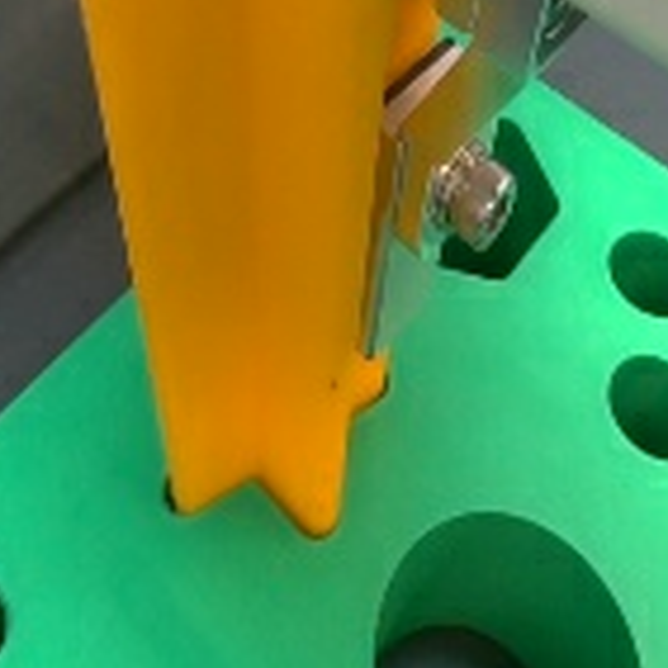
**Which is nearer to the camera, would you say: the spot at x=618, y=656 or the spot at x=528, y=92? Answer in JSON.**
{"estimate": "spot at x=618, y=656"}

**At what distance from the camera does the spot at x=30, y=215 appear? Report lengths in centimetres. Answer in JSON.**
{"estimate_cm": 25.7}

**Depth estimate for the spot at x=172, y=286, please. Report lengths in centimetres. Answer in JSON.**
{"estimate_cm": 12.0}

